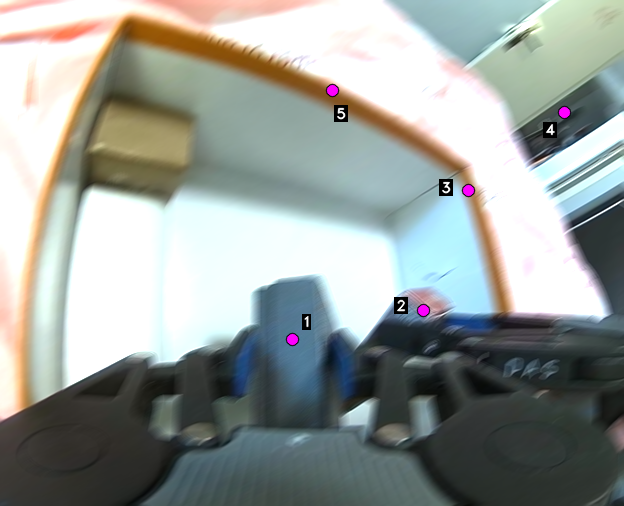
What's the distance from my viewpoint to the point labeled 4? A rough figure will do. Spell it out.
three hundred seven centimetres
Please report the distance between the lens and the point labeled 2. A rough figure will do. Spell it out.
eighteen centimetres
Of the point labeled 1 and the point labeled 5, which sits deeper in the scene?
the point labeled 5
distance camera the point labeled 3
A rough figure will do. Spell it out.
twenty-seven centimetres
